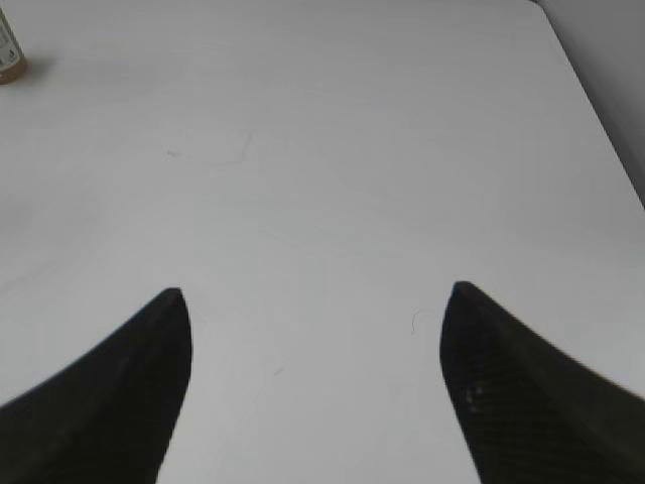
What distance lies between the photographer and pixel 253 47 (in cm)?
54.2

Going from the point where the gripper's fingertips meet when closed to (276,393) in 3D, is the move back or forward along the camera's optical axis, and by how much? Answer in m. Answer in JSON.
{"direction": "forward", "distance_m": 0.197}

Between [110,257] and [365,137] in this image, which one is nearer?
[110,257]

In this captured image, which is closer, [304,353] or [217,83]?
[304,353]

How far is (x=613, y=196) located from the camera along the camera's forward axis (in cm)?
42.3

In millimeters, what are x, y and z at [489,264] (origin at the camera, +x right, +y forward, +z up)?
(126, 380, -31)

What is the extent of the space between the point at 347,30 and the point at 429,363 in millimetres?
393

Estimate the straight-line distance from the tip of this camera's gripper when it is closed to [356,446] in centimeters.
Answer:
21.1

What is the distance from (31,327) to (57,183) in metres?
0.134

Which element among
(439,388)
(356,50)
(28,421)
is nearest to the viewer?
(28,421)

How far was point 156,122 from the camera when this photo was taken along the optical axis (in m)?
0.468

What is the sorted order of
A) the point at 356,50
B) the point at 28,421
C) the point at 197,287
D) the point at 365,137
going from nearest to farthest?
the point at 28,421
the point at 197,287
the point at 365,137
the point at 356,50

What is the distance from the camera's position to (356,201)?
415mm

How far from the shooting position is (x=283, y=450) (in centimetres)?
29.8

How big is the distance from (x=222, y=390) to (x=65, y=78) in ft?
1.218

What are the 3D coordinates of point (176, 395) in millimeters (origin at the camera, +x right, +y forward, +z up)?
(-33, 109, -38)

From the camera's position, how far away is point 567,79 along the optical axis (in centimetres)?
51.7

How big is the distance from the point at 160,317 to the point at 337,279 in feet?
0.899

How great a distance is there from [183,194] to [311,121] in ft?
0.461

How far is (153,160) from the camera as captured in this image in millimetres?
439

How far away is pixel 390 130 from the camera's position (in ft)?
1.536

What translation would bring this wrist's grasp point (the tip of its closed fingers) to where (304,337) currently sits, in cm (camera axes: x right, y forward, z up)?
(-1.3, 22.0, -5.3)

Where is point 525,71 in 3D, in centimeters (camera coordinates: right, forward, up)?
(21.1, 52.4, 16.1)

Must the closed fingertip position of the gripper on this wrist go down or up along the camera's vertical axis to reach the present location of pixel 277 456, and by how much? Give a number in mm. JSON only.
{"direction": "down", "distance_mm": 113}

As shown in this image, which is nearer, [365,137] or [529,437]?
[529,437]

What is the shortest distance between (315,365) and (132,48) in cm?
40.3

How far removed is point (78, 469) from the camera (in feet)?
0.209
